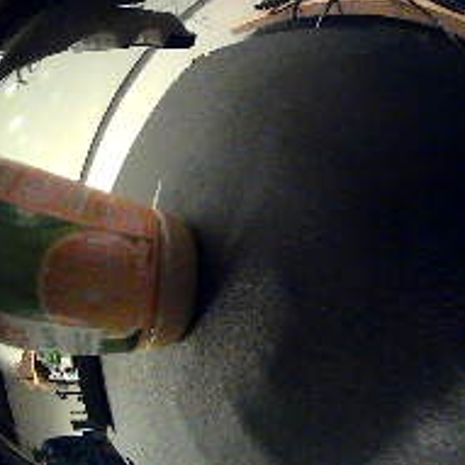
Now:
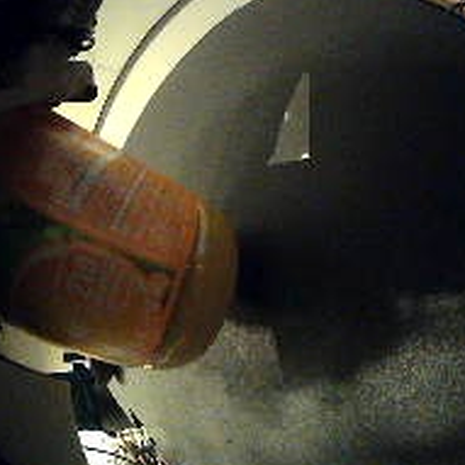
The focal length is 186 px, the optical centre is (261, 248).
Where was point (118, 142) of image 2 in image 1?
hidden
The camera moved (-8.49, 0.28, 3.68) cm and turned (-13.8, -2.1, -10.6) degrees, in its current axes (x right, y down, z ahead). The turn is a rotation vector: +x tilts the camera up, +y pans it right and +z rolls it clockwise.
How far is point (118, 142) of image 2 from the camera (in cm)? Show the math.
Match in image 1: hidden, so can't triangulate
Estimated depth ≈ 58.2 cm
